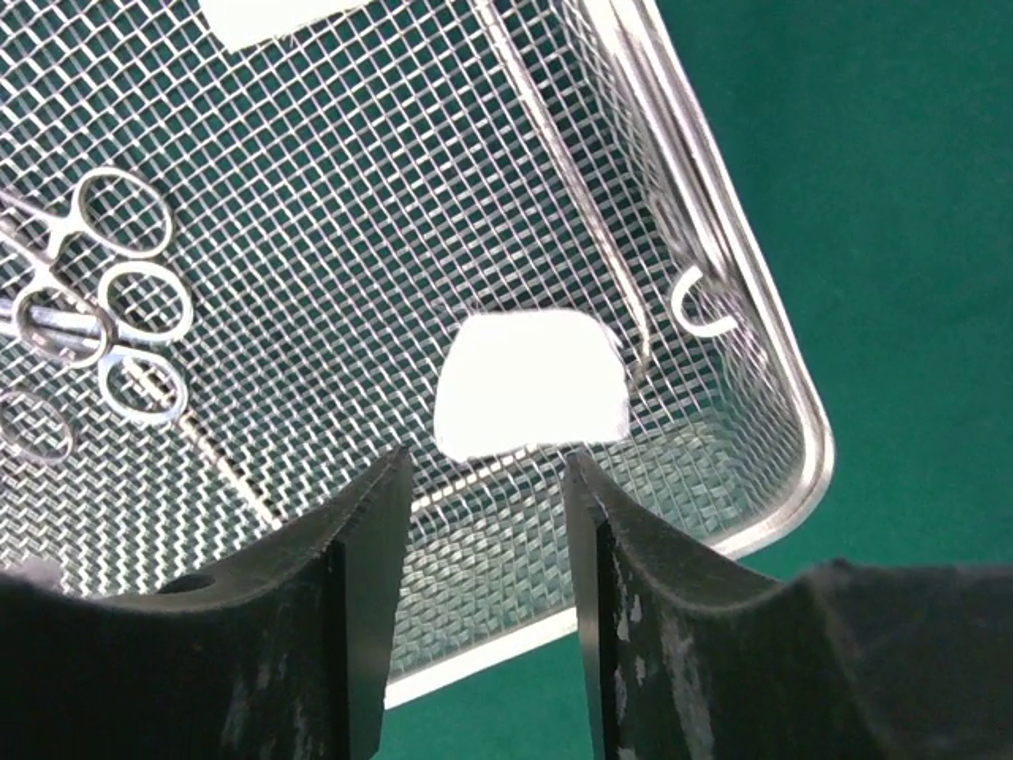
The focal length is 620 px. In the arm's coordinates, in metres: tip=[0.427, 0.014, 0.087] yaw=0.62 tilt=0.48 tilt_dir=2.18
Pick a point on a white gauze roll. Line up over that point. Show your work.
White gauze roll: at (531, 388)
Spot straight below the gripper: (492, 377)
Error right in the image ≈ 0.013 m
Error up in the image ≈ -0.004 m
Image right, in the arm's axes = (cos(yaw), sin(yaw)) = (cos(0.62), sin(0.62)) = (0.814, 0.581)
Image up, in the arm's axes = (-sin(yaw), cos(yaw)) = (-0.581, 0.814)
Move = error right × image right + error up × image up = 0.013 × (0.814, 0.581) + (-0.004) × (-0.581, 0.814) = (0.013, 0.004) m
Goal = tip + move = (0.427, 0.014) + (0.013, 0.004) = (0.440, 0.018) m
Distance to move = √(0.013² + 0.004²) = 0.014 m
Already lined up (within 0.02 m)? 0.014 < 0.02, so yes
